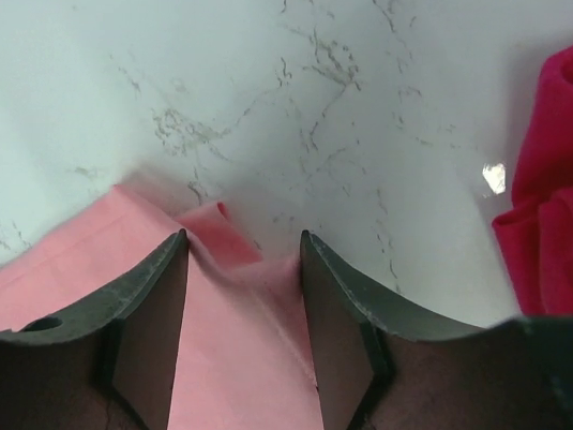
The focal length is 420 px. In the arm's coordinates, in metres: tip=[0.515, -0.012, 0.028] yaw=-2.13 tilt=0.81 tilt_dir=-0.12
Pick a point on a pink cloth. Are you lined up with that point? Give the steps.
Pink cloth: at (244, 380)
Going straight down, the gripper lands at: (257, 235)
Error right in the picture ≈ -0.006 m
Error up in the picture ≈ -0.063 m
Picture right, in the arm's axes = (cos(yaw), sin(yaw)) = (cos(-2.13), sin(-2.13)) = (-0.531, -0.848)
Picture up, in the arm's axes = (-sin(yaw), cos(yaw)) = (0.848, -0.531)
Move = error right × picture right + error up × picture up = -0.006 × (-0.531, -0.848) + (-0.063) × (0.848, -0.531) = (-0.050, 0.039) m
New position = tip + move = (0.515, -0.012) + (-0.050, 0.039) = (0.465, 0.027) m
Length of the move = √((-0.050)² + 0.039²) = 0.063 m
Lined up (within 0.02 m)? 0.063 ≥ 0.02, so no
